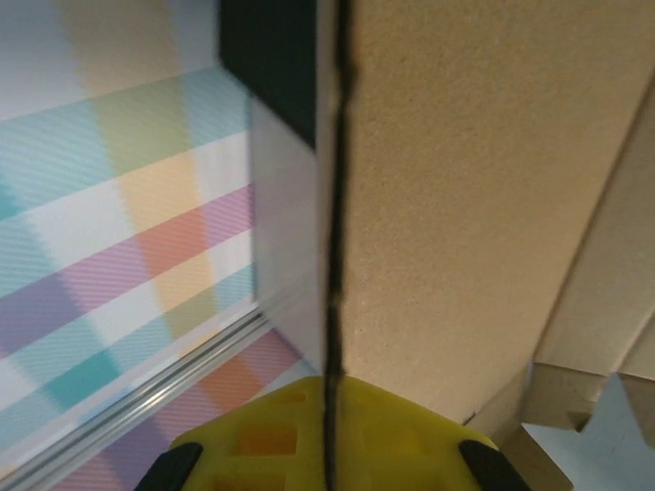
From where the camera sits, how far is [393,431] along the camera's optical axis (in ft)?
0.231

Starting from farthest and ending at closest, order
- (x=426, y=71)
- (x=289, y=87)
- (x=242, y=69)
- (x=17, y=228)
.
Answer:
(x=17, y=228), (x=242, y=69), (x=289, y=87), (x=426, y=71)

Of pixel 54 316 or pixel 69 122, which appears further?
pixel 54 316

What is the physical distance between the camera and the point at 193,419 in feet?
2.245

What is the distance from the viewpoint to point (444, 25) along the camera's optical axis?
6.8 centimetres

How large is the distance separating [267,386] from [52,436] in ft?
1.101

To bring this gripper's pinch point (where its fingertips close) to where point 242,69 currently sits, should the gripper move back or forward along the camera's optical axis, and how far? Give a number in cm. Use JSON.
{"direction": "forward", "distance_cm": 23.8}

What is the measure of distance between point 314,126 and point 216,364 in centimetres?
57.9

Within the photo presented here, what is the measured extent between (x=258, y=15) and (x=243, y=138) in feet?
0.736

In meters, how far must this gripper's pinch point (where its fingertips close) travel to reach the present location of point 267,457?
0.034

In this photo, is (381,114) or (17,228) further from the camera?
(17,228)

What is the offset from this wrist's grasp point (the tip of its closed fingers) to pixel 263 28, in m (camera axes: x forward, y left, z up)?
(0.194, 0.044, 0.192)

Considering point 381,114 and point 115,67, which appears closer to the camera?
point 381,114

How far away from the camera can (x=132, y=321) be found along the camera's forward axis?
569mm

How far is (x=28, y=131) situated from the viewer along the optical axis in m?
0.331

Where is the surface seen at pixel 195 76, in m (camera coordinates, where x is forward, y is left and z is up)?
(0.405, 0.128, 0.173)

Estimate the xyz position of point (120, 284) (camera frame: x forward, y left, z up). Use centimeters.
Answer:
(50.9, 25.8, -4.8)

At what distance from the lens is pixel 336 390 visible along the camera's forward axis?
0.268ft

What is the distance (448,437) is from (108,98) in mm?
399

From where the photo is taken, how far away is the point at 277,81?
12.01 inches

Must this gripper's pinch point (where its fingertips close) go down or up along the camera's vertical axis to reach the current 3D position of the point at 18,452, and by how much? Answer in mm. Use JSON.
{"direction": "down", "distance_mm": 257}

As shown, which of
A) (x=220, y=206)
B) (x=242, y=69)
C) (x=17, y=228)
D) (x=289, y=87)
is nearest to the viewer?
(x=289, y=87)

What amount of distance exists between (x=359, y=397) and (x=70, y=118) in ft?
1.244

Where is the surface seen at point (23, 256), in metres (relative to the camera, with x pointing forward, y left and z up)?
(0.394, 0.297, -0.009)

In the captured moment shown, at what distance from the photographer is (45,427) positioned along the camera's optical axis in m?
0.575

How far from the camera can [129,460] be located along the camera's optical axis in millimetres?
633

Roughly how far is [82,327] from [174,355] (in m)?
0.217
